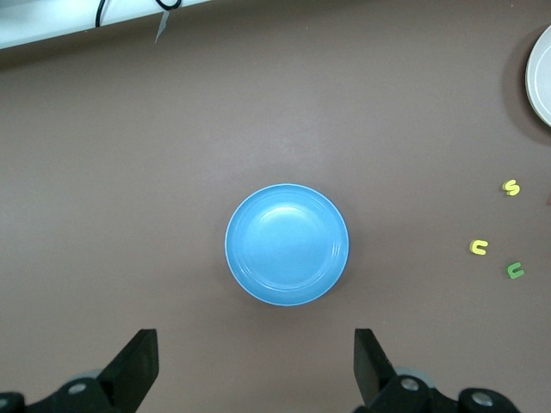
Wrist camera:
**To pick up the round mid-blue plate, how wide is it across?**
19.6 cm.

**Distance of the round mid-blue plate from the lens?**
55.2 cm.

